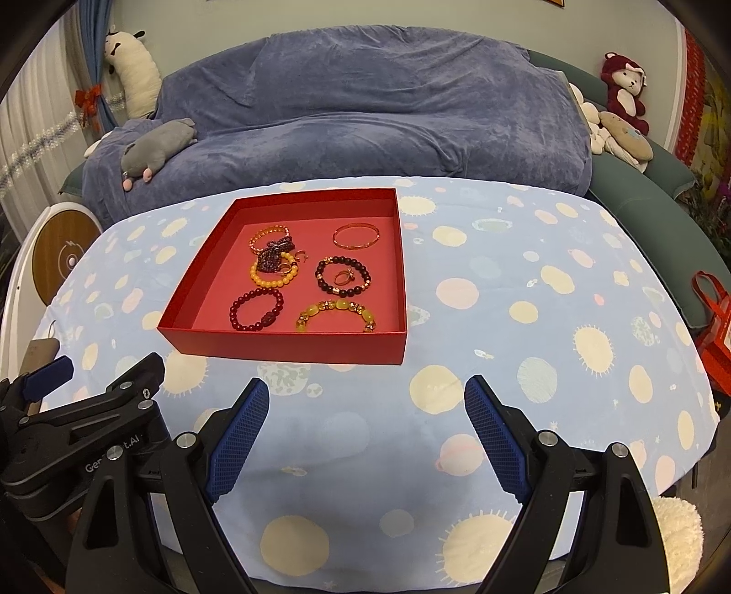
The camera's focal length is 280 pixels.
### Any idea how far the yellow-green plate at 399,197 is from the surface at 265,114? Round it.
can't see any yellow-green plate

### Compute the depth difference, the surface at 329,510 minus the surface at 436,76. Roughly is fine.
-768 millimetres

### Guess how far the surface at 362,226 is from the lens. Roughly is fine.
383 millimetres

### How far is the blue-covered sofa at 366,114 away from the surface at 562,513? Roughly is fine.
1244 millimetres

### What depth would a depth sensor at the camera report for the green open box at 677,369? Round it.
not in this picture

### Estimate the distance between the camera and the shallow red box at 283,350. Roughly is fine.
235 millimetres

